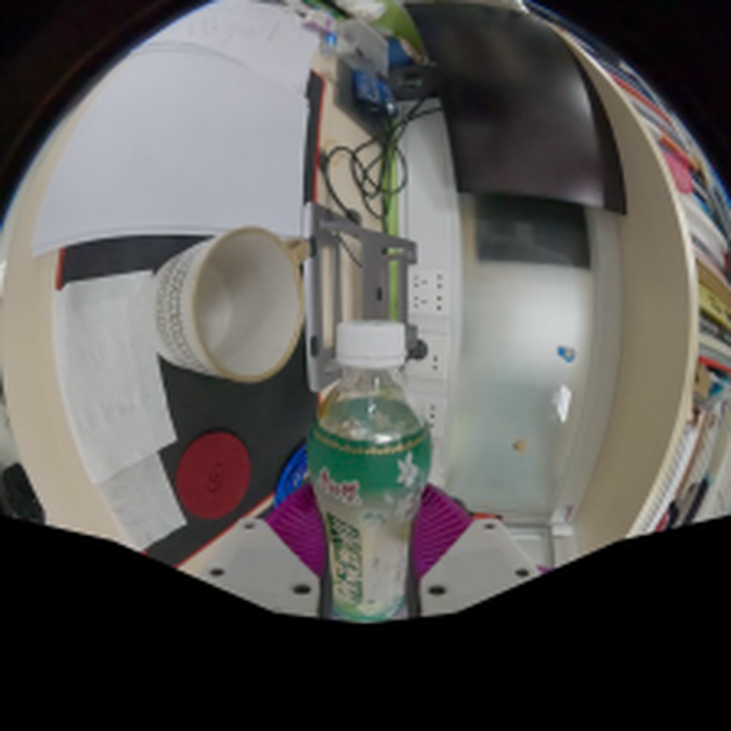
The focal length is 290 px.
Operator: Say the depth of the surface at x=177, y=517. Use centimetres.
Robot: 17.3
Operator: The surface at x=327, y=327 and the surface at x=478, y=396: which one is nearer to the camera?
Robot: surface at x=327, y=327
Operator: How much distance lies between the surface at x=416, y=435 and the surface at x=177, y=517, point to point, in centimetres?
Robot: 21.5
